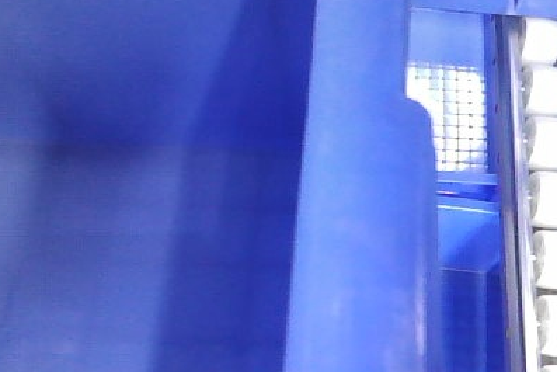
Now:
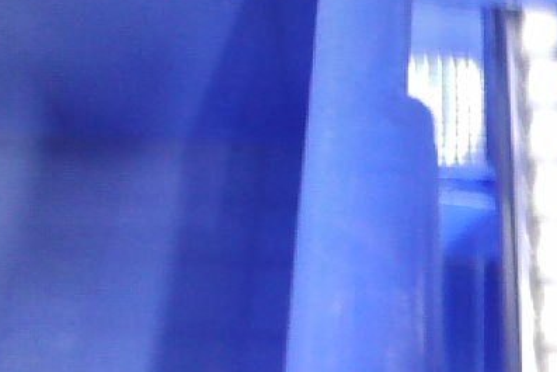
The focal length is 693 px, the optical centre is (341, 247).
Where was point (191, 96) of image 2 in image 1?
[192, 102]
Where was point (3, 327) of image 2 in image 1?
[3, 334]
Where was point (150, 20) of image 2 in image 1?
[152, 26]
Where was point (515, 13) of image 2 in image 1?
[516, 18]
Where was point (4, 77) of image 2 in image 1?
[6, 84]
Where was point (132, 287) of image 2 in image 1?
[133, 293]
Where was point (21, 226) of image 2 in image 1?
[22, 233]
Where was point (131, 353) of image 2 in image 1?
[131, 360]
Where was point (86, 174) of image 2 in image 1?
[87, 181]
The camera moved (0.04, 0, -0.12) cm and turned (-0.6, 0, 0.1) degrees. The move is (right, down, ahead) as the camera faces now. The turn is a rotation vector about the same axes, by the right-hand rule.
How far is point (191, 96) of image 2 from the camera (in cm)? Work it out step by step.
Same point in image 1: (192, 102)
Lens distortion: small
Without the rotation = (192, 102) rotated by (0.6, 0, -0.1) degrees = (191, 95)
Parallax in y = 95 - 96 = -1 px, too small to triangulate
Estimated depth ≈ 27.9 cm
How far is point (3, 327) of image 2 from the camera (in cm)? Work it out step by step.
Same point in image 1: (3, 334)
Lens distortion: small
Without the rotation = (3, 334) rotated by (0.6, 0, -0.1) degrees = (4, 327)
Parallax in x = 4 - 3 = 1 px, too small to triangulate
Estimated depth ≈ 28.1 cm
